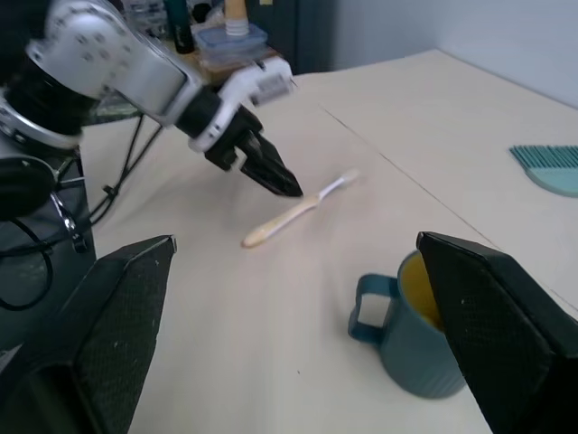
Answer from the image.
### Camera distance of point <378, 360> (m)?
0.286 metres, roughly.

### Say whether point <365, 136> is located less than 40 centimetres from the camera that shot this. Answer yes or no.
No.

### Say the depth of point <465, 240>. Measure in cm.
Point <465, 240> sits about 8.9 centimetres away.

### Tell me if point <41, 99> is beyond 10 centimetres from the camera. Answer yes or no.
Yes.

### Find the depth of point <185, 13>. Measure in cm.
102.0 centimetres from the camera.

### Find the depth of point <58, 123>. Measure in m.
I'd estimate 0.279 metres.

